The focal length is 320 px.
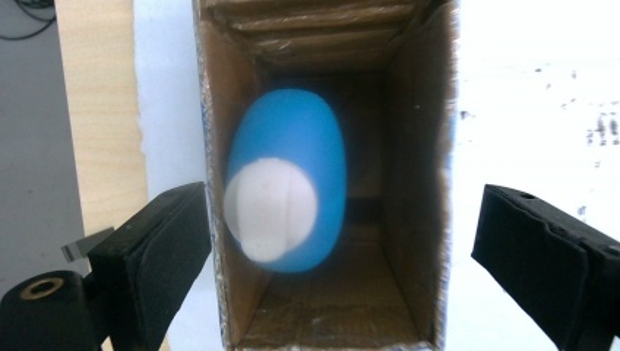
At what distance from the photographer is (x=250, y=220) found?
0.329 feet

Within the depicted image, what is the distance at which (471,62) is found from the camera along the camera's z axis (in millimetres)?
285

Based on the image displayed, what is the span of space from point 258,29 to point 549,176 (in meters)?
0.291

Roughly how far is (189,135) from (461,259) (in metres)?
0.286

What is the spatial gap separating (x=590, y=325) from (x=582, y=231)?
0.018 m

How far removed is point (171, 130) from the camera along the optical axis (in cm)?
30.1

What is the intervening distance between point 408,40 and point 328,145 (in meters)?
0.093

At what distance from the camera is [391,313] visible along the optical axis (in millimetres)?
171

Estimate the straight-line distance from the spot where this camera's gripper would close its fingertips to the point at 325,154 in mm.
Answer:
22

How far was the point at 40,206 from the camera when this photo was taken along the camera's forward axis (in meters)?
0.942

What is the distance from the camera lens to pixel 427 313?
142mm

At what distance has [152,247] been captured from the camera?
6.5cm

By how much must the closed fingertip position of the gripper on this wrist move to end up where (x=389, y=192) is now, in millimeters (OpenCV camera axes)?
(52, 7, 133)

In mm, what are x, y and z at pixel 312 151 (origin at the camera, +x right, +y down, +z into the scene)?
(1, -9, 125)

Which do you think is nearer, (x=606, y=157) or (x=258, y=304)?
(x=258, y=304)

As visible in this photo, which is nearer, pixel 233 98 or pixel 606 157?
pixel 233 98

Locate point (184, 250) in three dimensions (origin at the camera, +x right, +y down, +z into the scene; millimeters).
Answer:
(-32, 19, 81)

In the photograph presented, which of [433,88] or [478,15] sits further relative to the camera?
[478,15]

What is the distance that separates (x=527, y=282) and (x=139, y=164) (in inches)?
12.75

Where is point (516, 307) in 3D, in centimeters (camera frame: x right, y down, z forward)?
(20.2, 12.9, 30.5)

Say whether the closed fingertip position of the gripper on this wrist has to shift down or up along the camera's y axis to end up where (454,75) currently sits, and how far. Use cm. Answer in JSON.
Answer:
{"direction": "up", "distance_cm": 4.6}

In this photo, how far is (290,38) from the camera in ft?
0.580

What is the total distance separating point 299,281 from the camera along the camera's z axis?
0.720 ft

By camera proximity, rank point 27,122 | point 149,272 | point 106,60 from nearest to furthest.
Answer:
point 149,272 < point 106,60 < point 27,122

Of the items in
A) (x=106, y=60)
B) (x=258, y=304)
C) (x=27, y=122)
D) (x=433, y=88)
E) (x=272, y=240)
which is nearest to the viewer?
(x=272, y=240)

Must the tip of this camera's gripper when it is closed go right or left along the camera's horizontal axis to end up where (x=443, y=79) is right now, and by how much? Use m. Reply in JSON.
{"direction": "right", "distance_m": 0.043}

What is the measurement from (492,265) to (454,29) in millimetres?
88
